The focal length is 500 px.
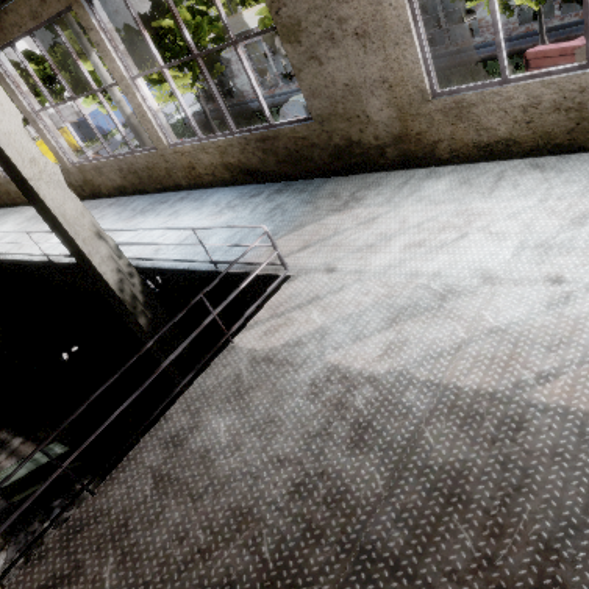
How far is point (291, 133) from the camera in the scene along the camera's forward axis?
802 cm

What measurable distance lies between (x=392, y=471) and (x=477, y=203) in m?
3.52

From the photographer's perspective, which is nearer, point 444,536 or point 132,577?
point 444,536

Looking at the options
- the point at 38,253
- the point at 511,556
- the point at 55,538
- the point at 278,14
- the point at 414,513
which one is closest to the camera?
the point at 511,556

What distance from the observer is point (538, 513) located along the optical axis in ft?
8.68

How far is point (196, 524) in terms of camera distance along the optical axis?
145 inches

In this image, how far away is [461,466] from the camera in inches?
122

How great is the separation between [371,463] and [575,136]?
4514 millimetres

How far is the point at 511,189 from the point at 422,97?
1.74 metres

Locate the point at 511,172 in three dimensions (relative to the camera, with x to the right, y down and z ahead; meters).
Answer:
(2.66, -1.48, 5.83)

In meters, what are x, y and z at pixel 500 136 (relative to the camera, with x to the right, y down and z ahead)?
(2.58, -1.96, 5.98)

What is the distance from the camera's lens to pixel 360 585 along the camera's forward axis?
2.80 meters

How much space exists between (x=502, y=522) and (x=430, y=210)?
400 centimetres

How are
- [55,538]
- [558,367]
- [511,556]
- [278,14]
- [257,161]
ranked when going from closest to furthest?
[511,556]
[558,367]
[55,538]
[278,14]
[257,161]

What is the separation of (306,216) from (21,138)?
12.5 feet

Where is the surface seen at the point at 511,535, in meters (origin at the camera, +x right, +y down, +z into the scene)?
(1.22, 1.34, 2.62)

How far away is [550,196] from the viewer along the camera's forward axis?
5.08 m

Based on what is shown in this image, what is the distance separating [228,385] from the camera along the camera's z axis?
15.9 feet

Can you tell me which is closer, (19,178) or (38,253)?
(19,178)

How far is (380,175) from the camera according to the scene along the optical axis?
737cm

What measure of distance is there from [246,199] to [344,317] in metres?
4.60

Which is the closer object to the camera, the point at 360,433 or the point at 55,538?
the point at 360,433

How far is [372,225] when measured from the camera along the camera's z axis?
245 inches
